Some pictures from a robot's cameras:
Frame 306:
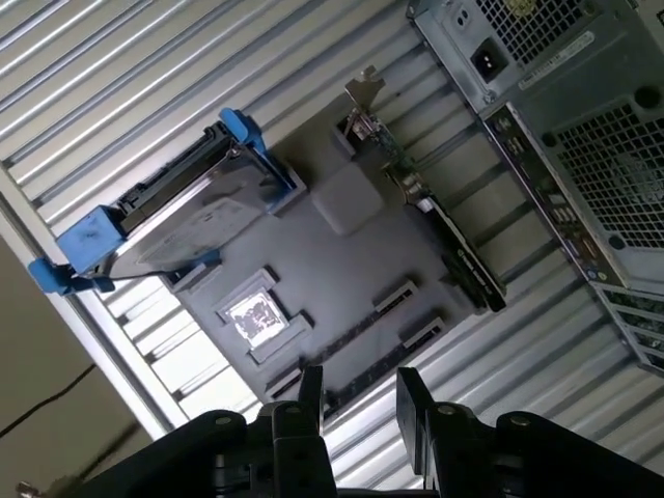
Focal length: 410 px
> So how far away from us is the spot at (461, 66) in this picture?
12.7 in
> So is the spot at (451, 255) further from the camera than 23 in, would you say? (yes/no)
no
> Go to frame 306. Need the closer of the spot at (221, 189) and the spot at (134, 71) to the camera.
the spot at (221, 189)
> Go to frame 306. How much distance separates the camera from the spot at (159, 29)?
13.0 in
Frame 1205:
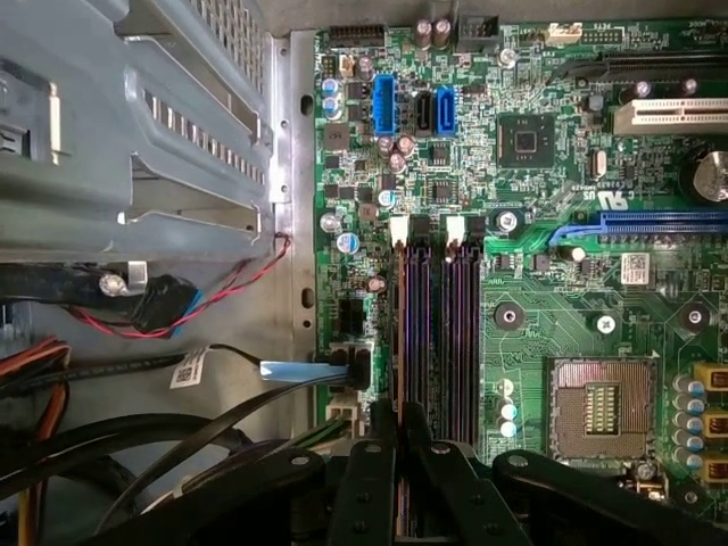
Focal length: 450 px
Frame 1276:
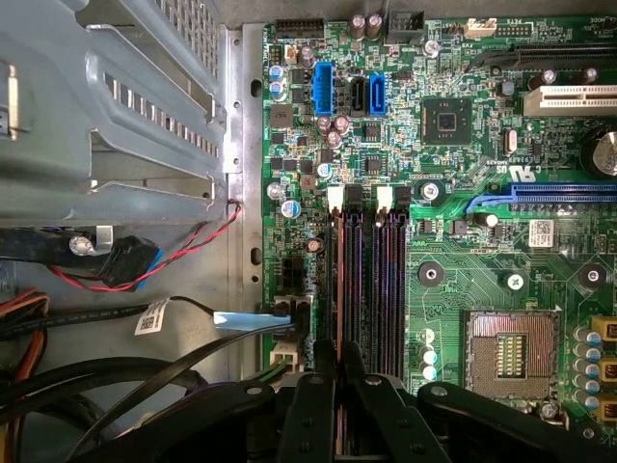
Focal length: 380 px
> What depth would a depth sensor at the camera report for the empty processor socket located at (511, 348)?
7.1 in
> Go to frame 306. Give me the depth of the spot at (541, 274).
13.4 in
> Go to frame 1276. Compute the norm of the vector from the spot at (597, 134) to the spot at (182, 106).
7.1 in
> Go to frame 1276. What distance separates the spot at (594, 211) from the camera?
7.0 in
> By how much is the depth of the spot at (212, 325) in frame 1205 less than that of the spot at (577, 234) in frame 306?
3.7 in
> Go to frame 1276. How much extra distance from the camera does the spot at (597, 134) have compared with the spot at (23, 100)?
4.3 in
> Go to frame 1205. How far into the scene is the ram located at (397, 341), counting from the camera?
7.1 in
